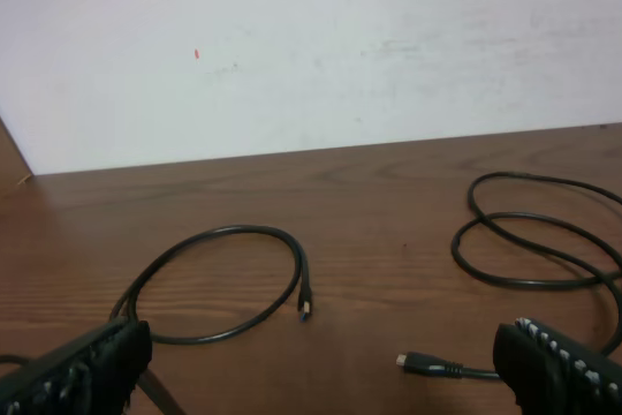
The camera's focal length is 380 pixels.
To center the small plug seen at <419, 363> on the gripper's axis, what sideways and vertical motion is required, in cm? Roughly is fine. Right: 7 centimetres / down: 15 centimetres
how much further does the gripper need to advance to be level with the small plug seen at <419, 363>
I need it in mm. 122 millimetres
